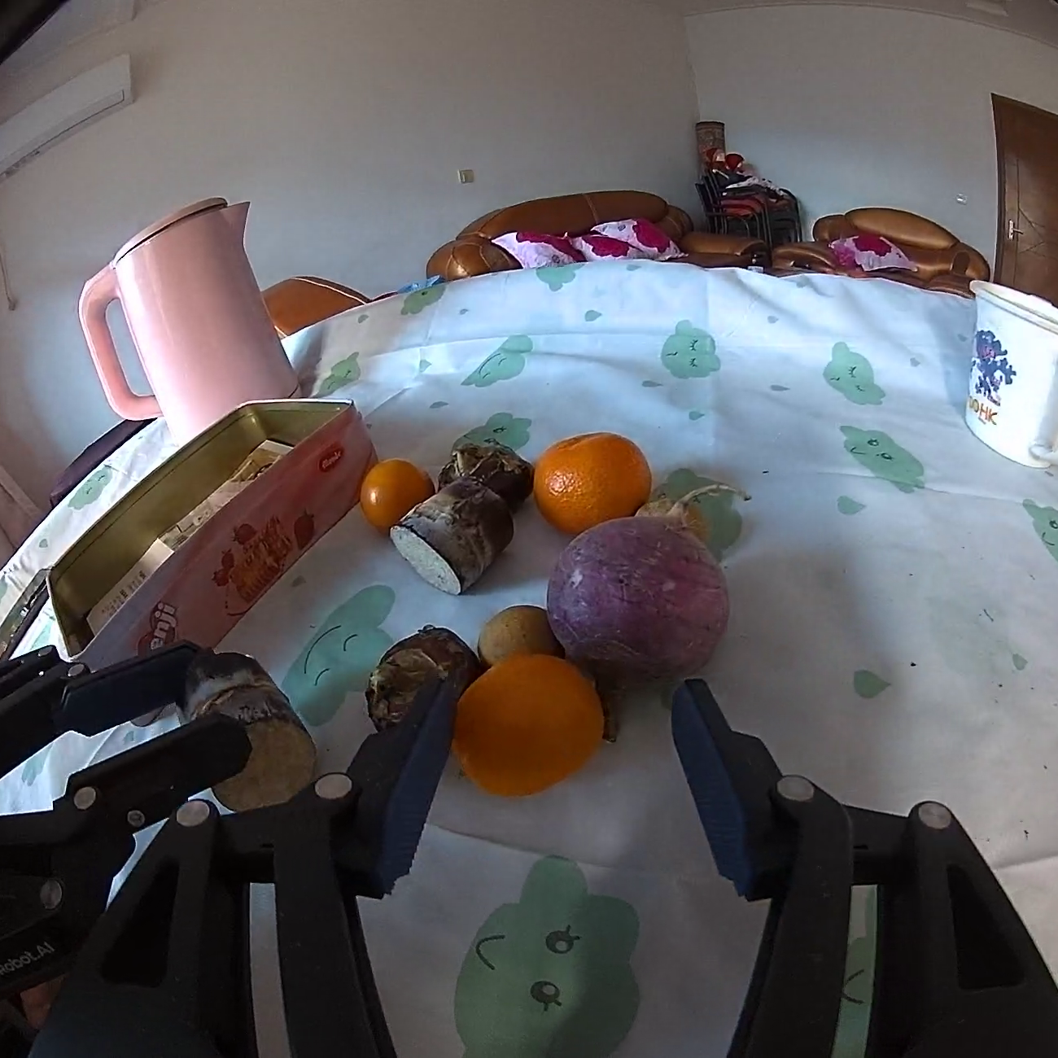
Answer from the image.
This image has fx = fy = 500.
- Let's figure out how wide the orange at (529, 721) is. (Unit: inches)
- Around 1.5 inches, I'd say.
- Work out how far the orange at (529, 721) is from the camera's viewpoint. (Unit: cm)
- Somewhere near 11.4 centimeters.
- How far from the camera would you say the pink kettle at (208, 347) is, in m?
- I'd say 0.316 meters.
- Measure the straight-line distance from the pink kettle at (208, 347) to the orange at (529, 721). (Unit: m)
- 0.416 meters or so.
